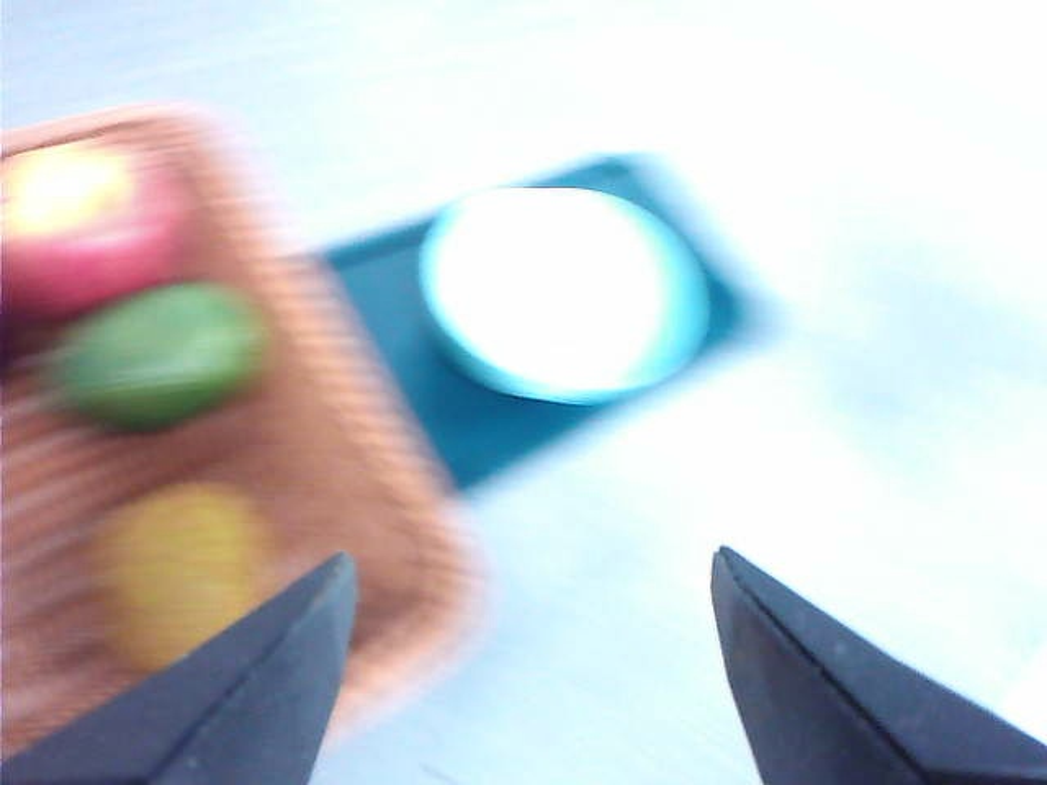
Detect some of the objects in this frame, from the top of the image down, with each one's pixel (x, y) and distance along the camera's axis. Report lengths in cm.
- yellow fruit: [64, 187], 29.8 cm
- red apple: [87, 224], 29.6 cm
- green avocado: [154, 358], 29.8 cm
- teal mat: [476, 430], 38.4 cm
- brown wooden tray: [331, 455], 32.5 cm
- yellow fruit: [179, 565], 27.1 cm

